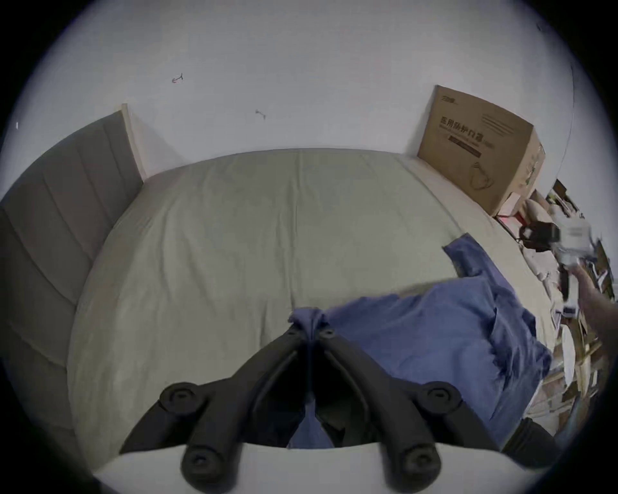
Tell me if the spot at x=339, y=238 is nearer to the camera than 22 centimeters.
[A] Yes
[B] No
B
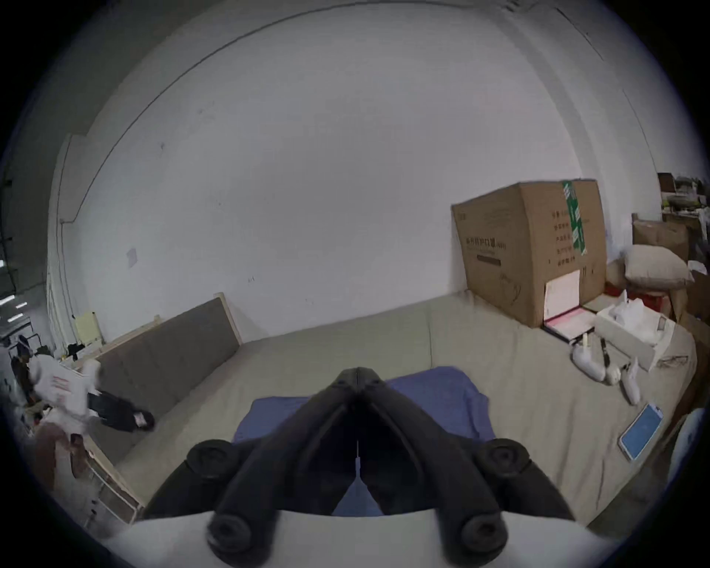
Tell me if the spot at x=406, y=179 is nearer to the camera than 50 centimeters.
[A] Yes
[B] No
B
